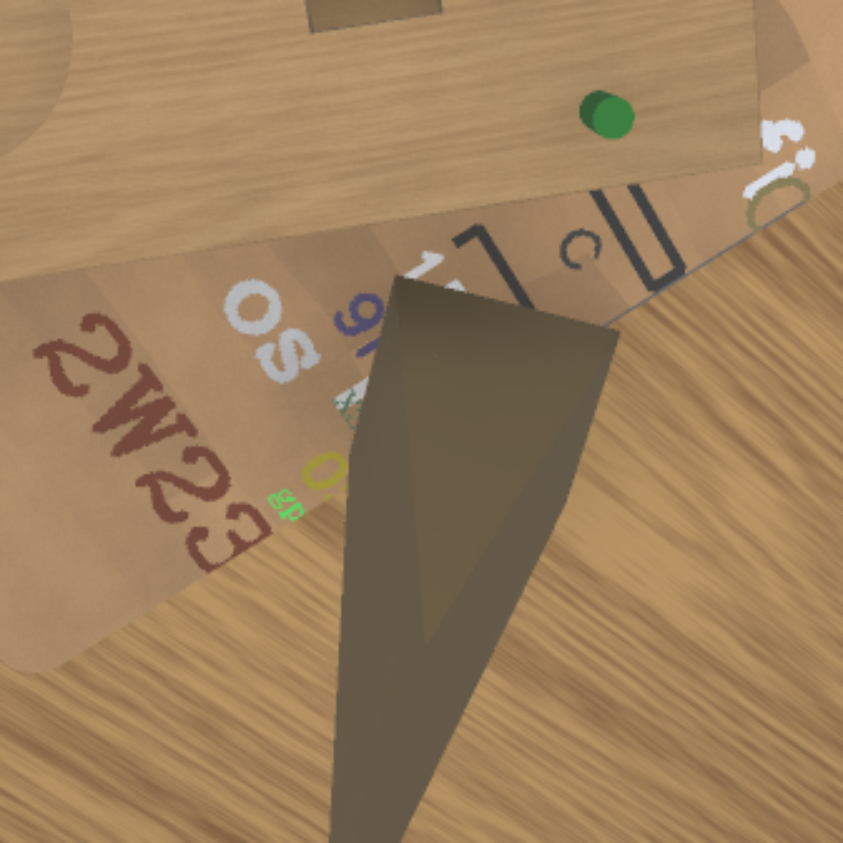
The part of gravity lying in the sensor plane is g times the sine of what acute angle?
19°
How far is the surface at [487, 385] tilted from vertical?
0°
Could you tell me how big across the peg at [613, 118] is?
0.008 metres
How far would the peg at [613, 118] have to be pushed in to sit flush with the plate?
0.016 metres
